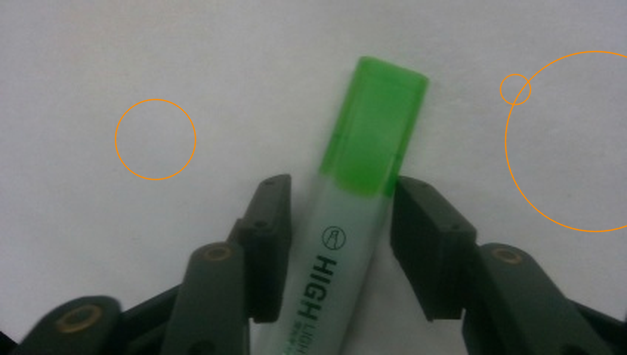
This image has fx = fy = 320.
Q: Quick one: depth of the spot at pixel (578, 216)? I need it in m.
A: 0.108 metres
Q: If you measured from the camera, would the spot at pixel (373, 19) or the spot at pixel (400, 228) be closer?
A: The spot at pixel (400, 228)
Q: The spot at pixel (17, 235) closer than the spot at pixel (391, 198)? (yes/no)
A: No
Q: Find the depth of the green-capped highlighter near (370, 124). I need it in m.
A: 0.101 metres
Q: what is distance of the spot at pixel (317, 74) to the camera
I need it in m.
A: 0.113 metres
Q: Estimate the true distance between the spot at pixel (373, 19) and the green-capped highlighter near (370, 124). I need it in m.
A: 0.041 metres
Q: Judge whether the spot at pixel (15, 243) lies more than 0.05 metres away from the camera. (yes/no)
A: Yes
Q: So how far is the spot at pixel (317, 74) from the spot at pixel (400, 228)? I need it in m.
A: 0.060 metres
